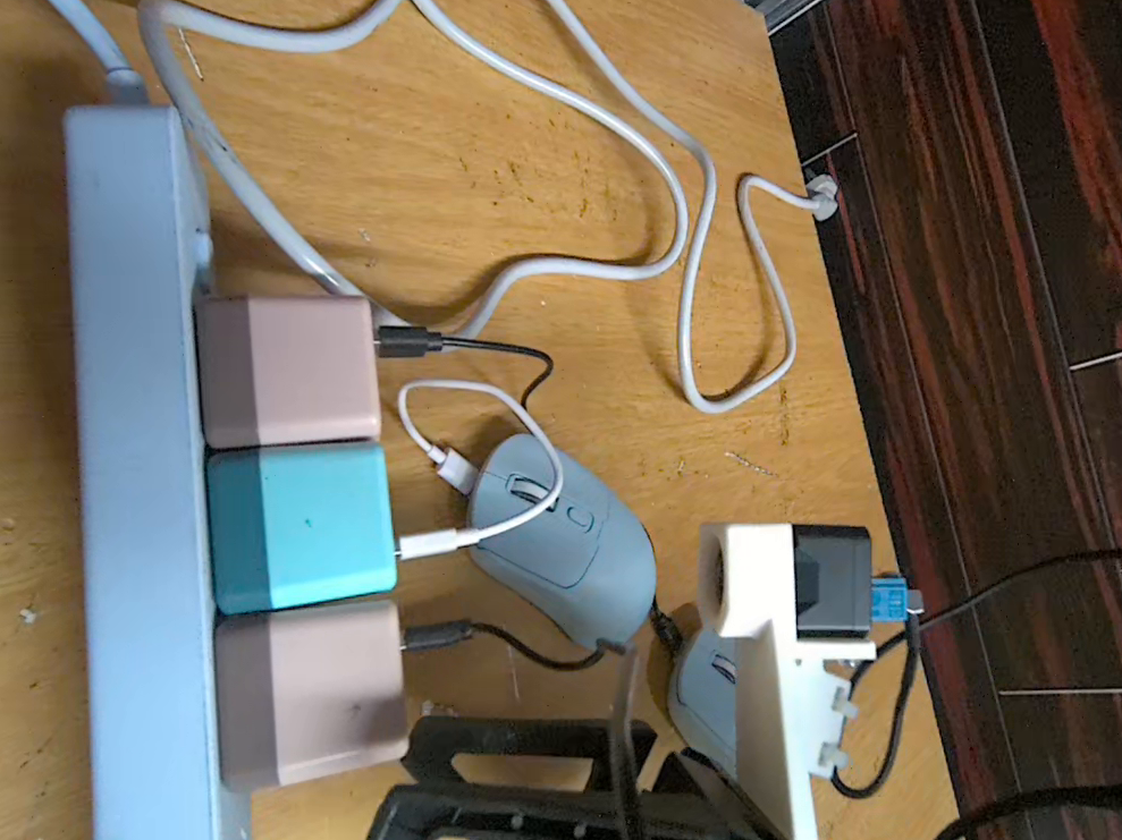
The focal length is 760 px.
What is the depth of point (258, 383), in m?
0.199
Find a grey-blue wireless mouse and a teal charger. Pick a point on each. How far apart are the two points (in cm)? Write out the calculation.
Grey-blue wireless mouse: at (562, 541), depth ≈ 31.1 cm
Teal charger: at (297, 526), depth ≈ 19.9 cm
Difference in the image plane ≈ 6.0 cm
Depth difference = 31.1 - 19.9 = 11.2 cm
Distance = √(difference in the image plane² + depth difference²) = √(6.0² + 11.2²) = 12.7 cm
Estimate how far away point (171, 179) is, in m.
0.207
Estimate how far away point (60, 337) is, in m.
0.219
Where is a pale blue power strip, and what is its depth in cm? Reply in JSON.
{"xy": [150, 592], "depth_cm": 18.2}
